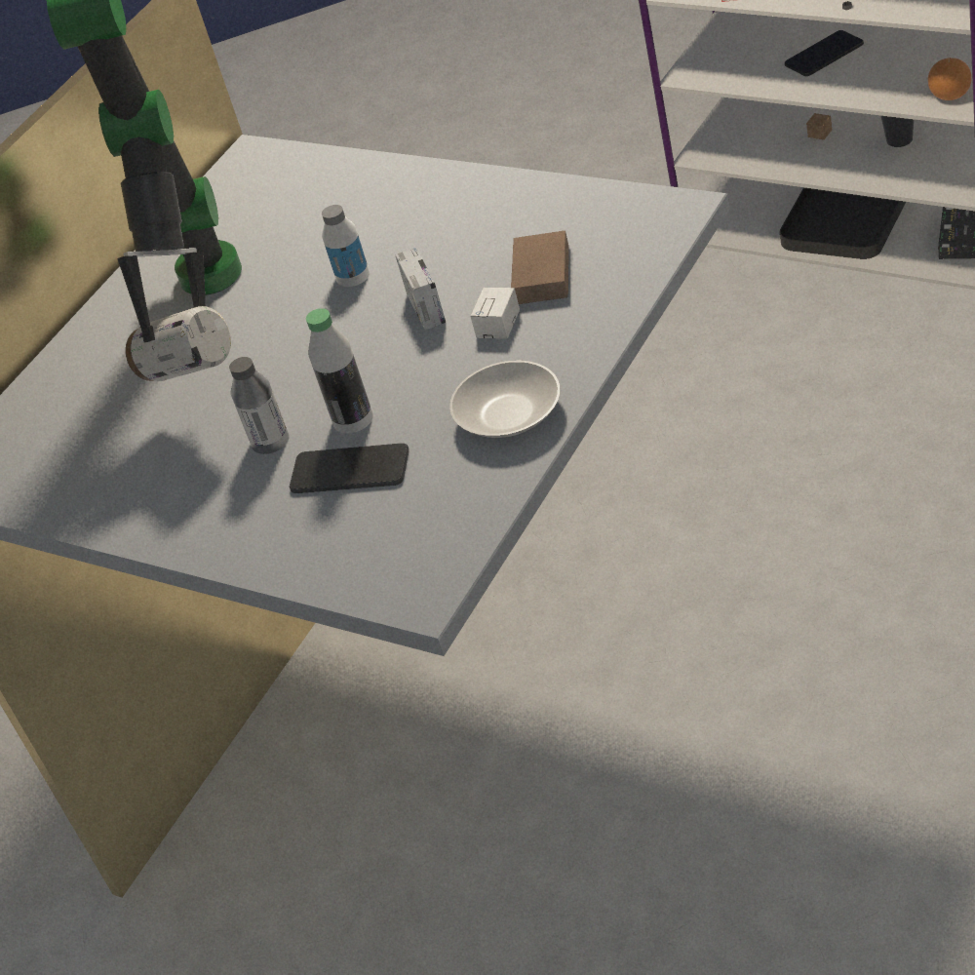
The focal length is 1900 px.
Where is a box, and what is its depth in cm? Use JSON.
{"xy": [540, 267], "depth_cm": 254.9}
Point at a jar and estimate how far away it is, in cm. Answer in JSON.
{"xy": [179, 345], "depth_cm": 236.5}
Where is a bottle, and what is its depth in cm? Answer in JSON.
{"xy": [343, 248], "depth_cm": 261.2}
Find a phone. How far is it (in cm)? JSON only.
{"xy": [349, 468], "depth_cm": 236.5}
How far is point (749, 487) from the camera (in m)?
3.512
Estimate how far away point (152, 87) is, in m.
2.819
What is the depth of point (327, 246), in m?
2.619
